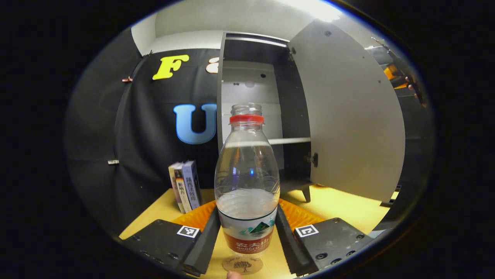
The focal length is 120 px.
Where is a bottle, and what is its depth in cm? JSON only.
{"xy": [246, 171], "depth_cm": 9.0}
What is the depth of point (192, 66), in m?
0.752
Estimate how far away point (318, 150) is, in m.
0.408
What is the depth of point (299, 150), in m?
0.520
